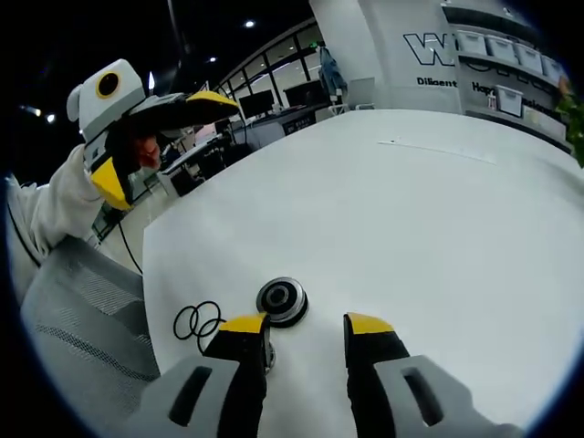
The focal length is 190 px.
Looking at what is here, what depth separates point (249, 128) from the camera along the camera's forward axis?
2271 millimetres

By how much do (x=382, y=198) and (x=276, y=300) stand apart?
0.608 feet

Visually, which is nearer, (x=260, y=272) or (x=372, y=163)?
(x=260, y=272)

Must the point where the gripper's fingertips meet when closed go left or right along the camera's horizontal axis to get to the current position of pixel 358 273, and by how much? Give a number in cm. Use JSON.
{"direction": "right", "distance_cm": 4.7}

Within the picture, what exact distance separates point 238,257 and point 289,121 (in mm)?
2158

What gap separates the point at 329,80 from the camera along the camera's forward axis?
1866 mm

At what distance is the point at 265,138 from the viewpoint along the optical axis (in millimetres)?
2213

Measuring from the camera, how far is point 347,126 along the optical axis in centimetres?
63.8

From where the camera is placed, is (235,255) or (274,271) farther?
(235,255)

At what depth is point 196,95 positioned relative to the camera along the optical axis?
0.400 feet

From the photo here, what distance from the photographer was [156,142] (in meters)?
0.15

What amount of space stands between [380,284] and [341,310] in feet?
0.13

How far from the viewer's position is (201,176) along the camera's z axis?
3476 millimetres

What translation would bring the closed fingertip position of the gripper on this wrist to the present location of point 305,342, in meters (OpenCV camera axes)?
(-0.001, 0.028, 0.002)

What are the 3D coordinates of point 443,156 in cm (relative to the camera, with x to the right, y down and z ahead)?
(27.9, -13.3, 28.6)

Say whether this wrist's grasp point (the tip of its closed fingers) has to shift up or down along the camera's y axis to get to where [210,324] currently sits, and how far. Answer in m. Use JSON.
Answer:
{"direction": "down", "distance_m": 0.039}

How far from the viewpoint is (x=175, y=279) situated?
0.23 m

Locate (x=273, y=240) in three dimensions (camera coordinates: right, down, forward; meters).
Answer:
(-0.035, 0.020, 0.238)

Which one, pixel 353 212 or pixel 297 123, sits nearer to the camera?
pixel 353 212

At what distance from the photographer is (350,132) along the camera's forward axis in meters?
0.55

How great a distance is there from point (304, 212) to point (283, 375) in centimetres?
20.3

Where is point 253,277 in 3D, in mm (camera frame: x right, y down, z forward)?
(-51, 57, 197)

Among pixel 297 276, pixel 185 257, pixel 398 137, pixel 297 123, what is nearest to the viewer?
pixel 297 276

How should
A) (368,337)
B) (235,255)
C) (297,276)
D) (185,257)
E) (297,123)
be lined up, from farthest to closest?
(297,123), (185,257), (235,255), (297,276), (368,337)

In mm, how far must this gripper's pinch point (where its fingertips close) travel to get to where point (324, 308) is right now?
28

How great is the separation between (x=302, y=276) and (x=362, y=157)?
0.29 metres

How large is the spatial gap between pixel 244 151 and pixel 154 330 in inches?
106.23
